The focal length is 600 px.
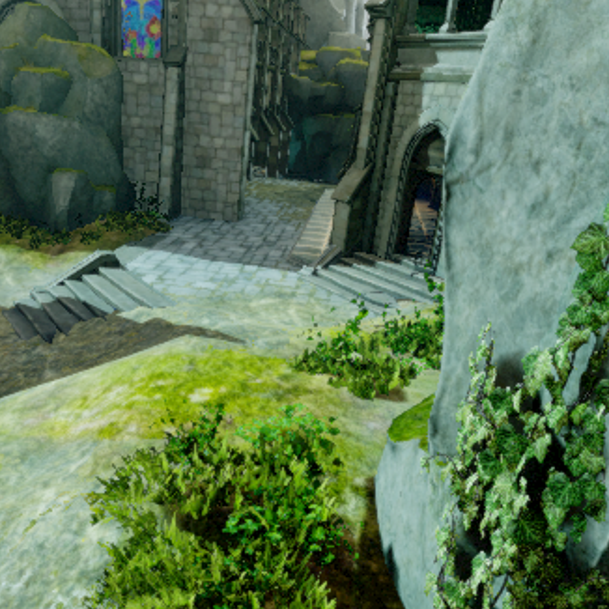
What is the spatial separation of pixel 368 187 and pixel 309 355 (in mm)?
9380

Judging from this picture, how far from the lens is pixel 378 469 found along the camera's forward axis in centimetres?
687

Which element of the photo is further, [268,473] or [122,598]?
[268,473]

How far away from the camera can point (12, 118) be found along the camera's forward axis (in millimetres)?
20120

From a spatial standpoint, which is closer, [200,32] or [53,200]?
[53,200]

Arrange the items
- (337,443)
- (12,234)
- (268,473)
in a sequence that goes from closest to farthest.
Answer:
(268,473) < (337,443) < (12,234)

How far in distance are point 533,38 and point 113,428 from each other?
20.8 ft

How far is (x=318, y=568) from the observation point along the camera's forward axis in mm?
5562

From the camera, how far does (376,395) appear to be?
899 cm

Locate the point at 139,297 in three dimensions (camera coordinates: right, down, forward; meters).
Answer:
(-4.27, -0.14, 14.86)

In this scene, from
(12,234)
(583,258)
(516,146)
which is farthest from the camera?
(12,234)

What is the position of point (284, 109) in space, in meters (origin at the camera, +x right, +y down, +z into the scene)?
(-2.02, -16.59, 52.44)

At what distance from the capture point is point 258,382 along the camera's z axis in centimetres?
913

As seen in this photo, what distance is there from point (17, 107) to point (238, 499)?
19.9 metres

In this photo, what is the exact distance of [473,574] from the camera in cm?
403

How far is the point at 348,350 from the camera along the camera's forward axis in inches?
392

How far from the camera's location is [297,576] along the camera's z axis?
529 cm

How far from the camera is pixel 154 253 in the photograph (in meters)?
19.2

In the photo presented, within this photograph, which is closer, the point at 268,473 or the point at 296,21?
the point at 268,473

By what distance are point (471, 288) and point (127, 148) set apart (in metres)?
21.8

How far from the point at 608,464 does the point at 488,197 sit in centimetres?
198

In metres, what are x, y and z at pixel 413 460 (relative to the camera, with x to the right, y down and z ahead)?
(0.97, 1.44, 5.55)

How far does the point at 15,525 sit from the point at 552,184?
6.08m
